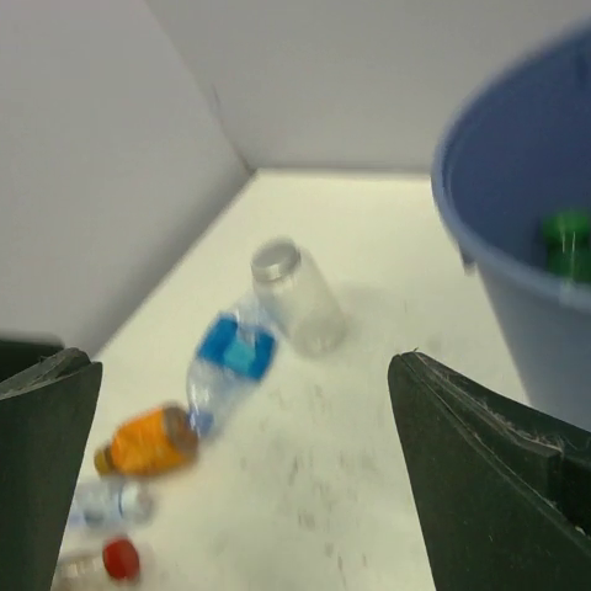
**Question:** Which one's further back, the orange bottle at (154, 443) or the green bottle at (578, 265)?
**Answer:** The orange bottle is farther.

**Question:** Would the orange bottle at (154, 443) go between two walls 20 centimeters apart?
**Answer:** yes

